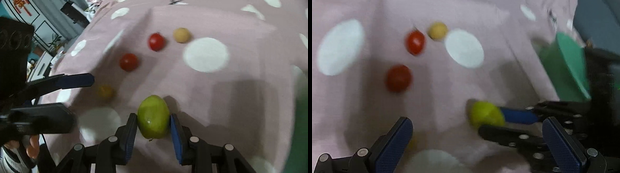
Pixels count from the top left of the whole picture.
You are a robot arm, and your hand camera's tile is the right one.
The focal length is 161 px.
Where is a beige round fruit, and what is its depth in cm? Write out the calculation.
Position in the image: (437, 30)
Endpoints: (432, 39), (443, 22)
Size in pixels = sqrt((443 - 432)**2 + (39 - 22)**2) = 20 px
Actual size ~ 2.8 cm
Distance = focal length * actual size / size in pixels = 161 * 2.8 / 20 = 22.5 cm
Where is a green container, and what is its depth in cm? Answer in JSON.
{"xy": [566, 66], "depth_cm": 24.7}
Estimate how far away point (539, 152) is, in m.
0.116
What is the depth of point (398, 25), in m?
0.200
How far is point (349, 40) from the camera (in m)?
0.129
